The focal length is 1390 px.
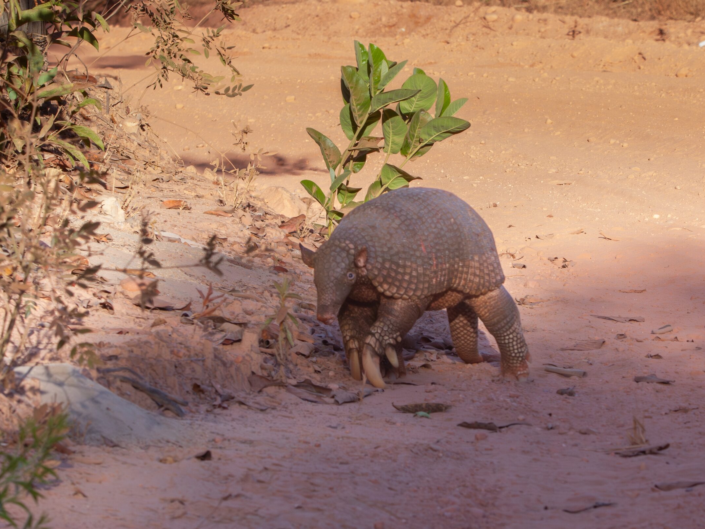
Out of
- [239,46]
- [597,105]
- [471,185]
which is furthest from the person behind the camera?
[239,46]

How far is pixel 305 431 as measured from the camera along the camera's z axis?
643 centimetres

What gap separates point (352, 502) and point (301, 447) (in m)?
0.99

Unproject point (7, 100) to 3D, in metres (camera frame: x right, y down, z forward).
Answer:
(-2.54, -1.20, 10.19)

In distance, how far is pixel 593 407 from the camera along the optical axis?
7424 mm

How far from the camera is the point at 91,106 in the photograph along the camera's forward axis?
47.1 ft

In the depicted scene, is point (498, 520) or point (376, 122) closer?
point (498, 520)

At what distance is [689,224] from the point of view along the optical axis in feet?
49.1

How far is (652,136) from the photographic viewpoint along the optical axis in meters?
21.0

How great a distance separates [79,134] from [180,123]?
44.3ft

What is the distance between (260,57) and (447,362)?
76.6 feet

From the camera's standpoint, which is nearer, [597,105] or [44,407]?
[44,407]

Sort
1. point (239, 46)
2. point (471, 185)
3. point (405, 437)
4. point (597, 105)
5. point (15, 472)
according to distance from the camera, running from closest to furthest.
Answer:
point (15, 472), point (405, 437), point (471, 185), point (597, 105), point (239, 46)

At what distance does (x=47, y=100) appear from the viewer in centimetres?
1213

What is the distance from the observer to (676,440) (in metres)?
6.29

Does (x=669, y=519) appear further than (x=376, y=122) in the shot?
No

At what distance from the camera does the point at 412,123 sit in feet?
38.8

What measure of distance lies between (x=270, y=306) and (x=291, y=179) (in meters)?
10.1

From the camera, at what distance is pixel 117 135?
14.7 meters

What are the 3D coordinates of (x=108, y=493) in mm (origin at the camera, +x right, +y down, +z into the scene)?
(-815, 765, 4644)

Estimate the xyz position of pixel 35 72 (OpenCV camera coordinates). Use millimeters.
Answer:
(-2180, -1318, 9556)

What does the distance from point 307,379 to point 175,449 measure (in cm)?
263

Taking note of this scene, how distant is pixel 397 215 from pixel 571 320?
136 inches
